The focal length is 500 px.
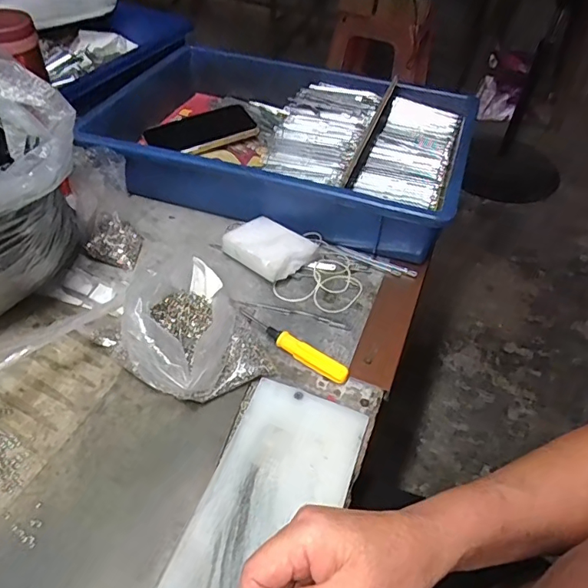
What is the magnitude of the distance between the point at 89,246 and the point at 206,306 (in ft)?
0.489

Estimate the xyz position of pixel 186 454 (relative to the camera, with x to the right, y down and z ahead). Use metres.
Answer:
(-0.080, 0.120, 0.370)

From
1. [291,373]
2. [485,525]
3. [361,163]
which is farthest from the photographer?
[361,163]

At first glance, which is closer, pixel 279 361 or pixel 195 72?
pixel 279 361

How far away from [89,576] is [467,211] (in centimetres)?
153.3

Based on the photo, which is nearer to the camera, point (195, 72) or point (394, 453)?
point (195, 72)

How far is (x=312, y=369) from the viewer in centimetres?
42.5

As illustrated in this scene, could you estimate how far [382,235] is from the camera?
0.508 meters

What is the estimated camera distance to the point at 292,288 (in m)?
0.495

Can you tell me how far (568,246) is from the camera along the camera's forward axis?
1381 mm

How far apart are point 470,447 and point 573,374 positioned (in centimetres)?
32.8

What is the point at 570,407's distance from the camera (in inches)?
43.70

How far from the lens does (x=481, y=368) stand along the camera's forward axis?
3.899 feet

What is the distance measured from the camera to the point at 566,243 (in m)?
1.395

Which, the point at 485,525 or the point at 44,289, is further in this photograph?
the point at 44,289

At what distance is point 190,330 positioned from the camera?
0.449 m

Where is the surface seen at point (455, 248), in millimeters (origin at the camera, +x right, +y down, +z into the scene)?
(438, -124, 1345)

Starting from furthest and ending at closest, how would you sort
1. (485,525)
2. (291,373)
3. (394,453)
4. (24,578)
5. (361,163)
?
(394,453) → (361,163) → (291,373) → (24,578) → (485,525)

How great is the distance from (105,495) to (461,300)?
1114mm

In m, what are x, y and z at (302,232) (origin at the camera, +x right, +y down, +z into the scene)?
(0.010, -0.067, 0.543)

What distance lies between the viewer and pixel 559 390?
3.716ft

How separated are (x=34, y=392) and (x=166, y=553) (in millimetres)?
174

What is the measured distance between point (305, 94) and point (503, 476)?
1.752 feet
